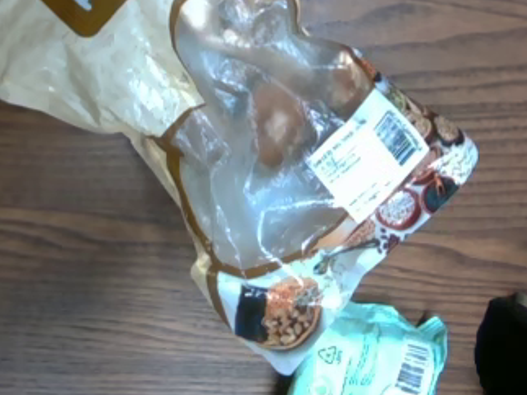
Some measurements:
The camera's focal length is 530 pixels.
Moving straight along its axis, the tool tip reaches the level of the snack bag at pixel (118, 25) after 0.126 m.
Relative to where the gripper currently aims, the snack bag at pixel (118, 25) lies 0.038 m left and 0.021 m up.
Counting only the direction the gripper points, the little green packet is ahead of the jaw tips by 0.111 m.
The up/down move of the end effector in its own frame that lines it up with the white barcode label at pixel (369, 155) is 0.039 m down.
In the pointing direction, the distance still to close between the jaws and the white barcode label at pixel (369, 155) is 0.134 m.
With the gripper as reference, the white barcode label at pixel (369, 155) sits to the right.
